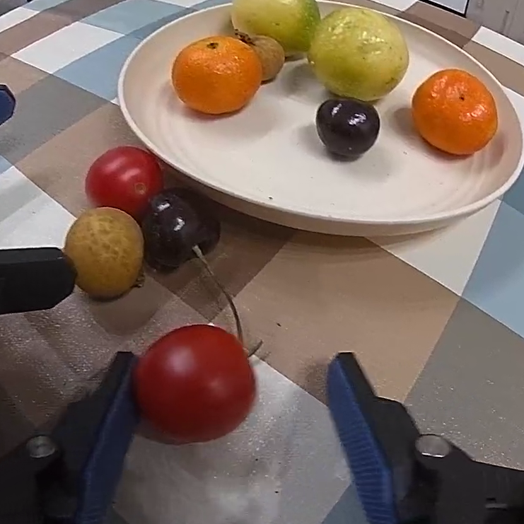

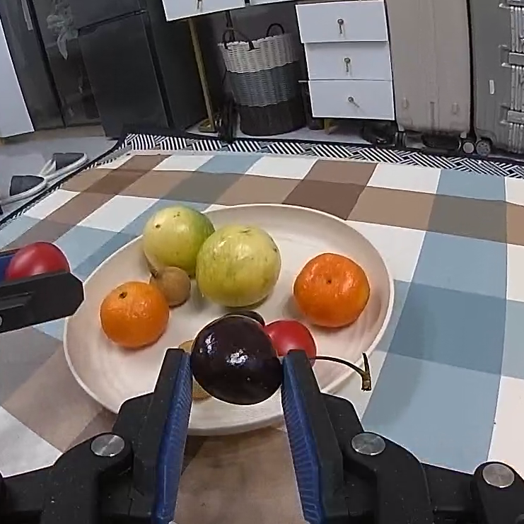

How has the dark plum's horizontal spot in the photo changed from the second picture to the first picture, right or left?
right
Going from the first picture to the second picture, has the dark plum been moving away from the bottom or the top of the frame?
the top
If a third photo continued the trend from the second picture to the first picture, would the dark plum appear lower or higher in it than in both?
higher
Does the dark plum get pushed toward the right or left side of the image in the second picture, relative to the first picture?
left
